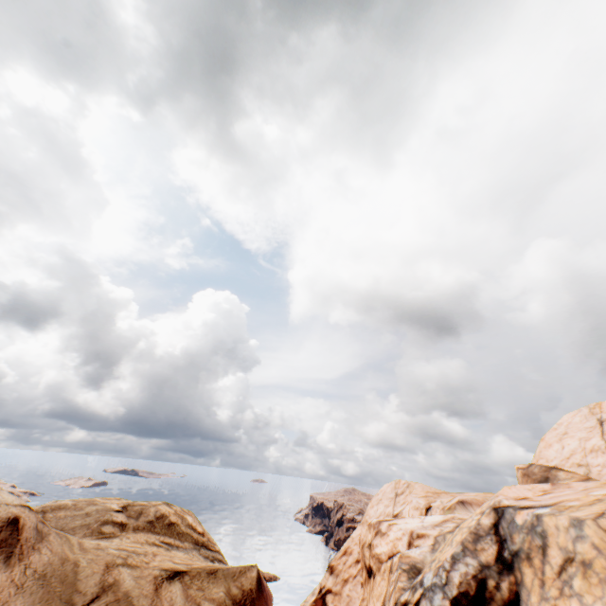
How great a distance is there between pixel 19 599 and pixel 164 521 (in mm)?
4815

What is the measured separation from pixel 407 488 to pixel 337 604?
23.7m

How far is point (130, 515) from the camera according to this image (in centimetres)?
912

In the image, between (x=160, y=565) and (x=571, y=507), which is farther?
(x=571, y=507)

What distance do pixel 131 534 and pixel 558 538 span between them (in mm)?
18699

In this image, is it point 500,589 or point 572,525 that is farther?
point 500,589

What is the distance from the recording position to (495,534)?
17.6 metres

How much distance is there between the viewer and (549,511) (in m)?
15.7

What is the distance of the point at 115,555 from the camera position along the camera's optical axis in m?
6.36

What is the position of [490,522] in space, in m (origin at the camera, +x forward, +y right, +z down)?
(18.12, 11.24, 13.11)

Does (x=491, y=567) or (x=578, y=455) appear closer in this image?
(x=491, y=567)

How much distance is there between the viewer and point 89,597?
17.2ft

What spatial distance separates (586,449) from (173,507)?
44842mm

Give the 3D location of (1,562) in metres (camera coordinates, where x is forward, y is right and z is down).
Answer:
(5.18, -5.16, 4.45)

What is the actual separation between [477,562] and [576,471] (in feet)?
88.9

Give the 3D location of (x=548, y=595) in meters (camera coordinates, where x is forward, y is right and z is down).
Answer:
(13.80, 11.19, 13.31)

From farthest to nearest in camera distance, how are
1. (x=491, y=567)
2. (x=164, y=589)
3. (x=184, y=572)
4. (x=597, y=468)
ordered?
1. (x=597, y=468)
2. (x=491, y=567)
3. (x=184, y=572)
4. (x=164, y=589)

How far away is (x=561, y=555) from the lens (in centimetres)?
1404

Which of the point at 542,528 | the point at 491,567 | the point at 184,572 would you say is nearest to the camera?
the point at 184,572

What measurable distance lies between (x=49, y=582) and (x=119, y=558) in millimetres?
1255

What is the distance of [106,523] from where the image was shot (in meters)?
8.49

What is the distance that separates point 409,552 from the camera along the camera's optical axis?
22.3m

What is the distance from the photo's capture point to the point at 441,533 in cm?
2284
